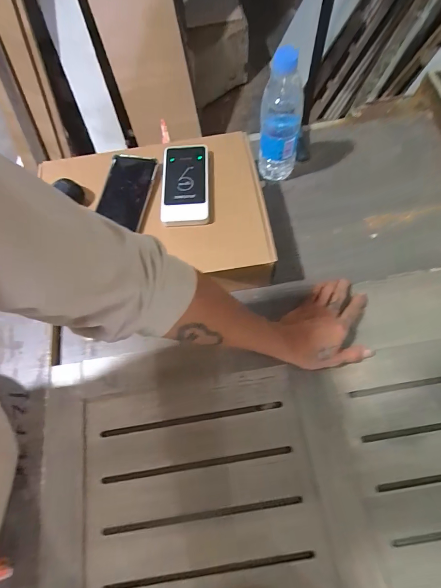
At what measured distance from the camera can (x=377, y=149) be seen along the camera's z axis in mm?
625

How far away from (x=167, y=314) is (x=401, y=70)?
159.2 centimetres

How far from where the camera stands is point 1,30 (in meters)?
1.09

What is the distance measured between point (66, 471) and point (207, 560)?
0.707 feet

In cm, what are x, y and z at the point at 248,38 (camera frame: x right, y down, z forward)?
(14.2, -130.7, 165.3)

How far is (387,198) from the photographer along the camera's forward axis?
0.59 metres

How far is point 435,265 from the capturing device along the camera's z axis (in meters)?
0.53

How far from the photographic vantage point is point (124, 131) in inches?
59.64

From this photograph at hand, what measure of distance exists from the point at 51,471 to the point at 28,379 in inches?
5.35

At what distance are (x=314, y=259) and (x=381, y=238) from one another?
12.0 centimetres

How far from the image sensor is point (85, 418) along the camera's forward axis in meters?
0.46

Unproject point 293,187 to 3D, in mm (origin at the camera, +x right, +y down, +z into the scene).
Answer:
(138, -200, 609)

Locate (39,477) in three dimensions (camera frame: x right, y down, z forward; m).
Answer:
(-0.245, 0.248, 0.438)

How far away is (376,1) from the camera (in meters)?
1.27

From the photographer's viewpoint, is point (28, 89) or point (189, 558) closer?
point (189, 558)

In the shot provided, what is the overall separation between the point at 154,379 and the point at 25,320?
0.789 feet

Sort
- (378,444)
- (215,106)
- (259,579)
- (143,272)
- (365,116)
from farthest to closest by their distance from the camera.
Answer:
(215,106) > (365,116) > (378,444) > (259,579) > (143,272)

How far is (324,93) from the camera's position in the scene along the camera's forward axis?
64.40 inches

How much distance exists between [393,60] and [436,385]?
56.06 inches

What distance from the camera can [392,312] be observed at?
18.79 inches

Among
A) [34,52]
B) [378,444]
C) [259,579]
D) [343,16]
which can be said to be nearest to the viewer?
[259,579]

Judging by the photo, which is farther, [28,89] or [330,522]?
[28,89]
